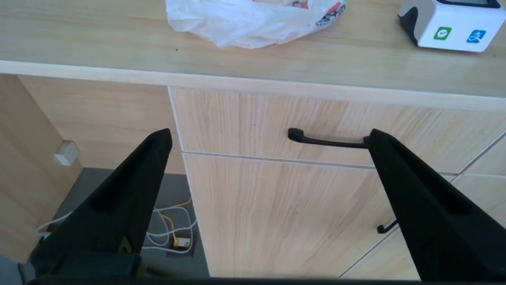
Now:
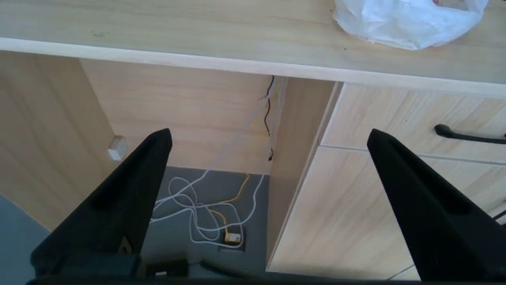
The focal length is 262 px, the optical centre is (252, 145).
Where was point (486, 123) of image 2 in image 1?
[338, 125]
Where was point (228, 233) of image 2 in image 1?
[176, 238]
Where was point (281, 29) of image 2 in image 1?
[110, 30]
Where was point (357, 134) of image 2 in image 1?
[213, 140]
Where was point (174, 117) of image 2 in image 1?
[119, 121]
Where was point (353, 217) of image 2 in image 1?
[259, 224]
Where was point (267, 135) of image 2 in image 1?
hidden
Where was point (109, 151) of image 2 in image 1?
[56, 156]
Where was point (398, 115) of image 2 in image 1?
[243, 119]
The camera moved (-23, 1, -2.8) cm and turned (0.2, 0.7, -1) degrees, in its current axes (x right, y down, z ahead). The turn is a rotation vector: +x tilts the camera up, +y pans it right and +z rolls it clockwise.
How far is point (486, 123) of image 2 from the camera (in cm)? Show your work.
Match in image 1: (338, 125)
Lens distortion: small
With the camera's turn undone = (338, 125) rotated by (-0.2, -0.7, 1) degrees = (335, 127)
Parallax in x = 335 - 486 = -151 px
Pixels from centre = 335 - 252 = 83 px
Depth = (focal length * move right - pixels from centre * move ahead) / parallax = (262 * (-23) - 83 * (-2.8)) / (-151) = (-6026 - (-232.4)) / (-151) = -5793.6 / (-151) = 38.4 cm
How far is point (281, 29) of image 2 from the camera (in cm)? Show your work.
Match in image 1: (110, 30)
Lens distortion: small
With the camera's turn undone = (110, 30) rotated by (-0.2, -0.7, 1) degrees = (108, 28)
Parallax in x = 108 - 281 = -173 px
Pixels from centre = 108 - 252 = -144 px
Depth = (focal length * move right - pixels from centre * move ahead) / parallax = (262 * (-23) - (-144) * (-2.8)) / (-173) = (-6026 - 403.2) / (-173) = -6429.2 / (-173) = 37.2 cm
